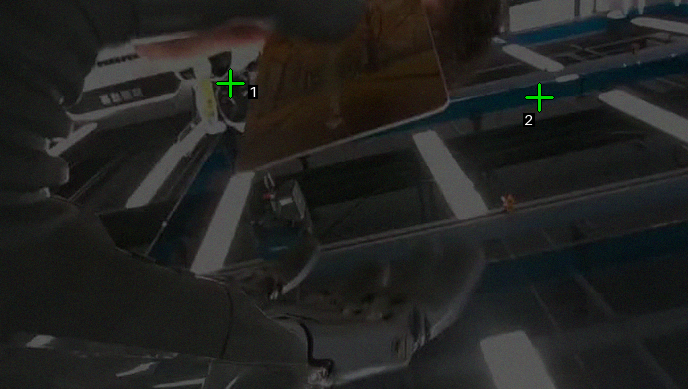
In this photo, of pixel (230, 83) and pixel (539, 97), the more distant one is pixel (539, 97).
